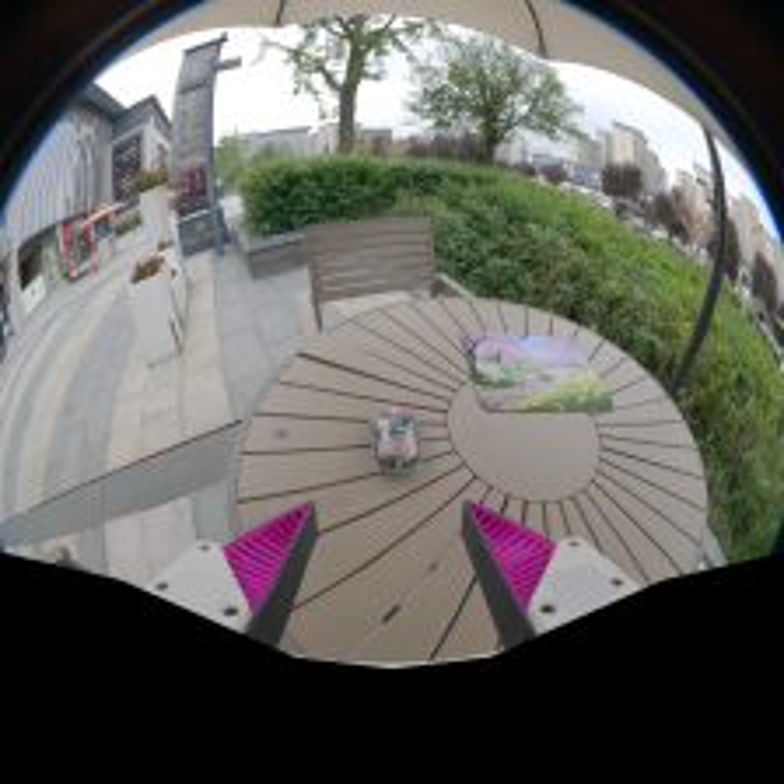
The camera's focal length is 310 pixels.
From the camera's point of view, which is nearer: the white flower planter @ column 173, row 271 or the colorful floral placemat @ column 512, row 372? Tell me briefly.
The colorful floral placemat is closer.
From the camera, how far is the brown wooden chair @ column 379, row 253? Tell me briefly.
That's 1.066 m.
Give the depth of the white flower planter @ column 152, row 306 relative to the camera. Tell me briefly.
That's 1.602 m.
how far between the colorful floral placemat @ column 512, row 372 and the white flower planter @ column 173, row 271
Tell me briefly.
The distance is about 3.150 m.
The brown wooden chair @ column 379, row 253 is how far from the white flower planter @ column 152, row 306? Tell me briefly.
1.751 m
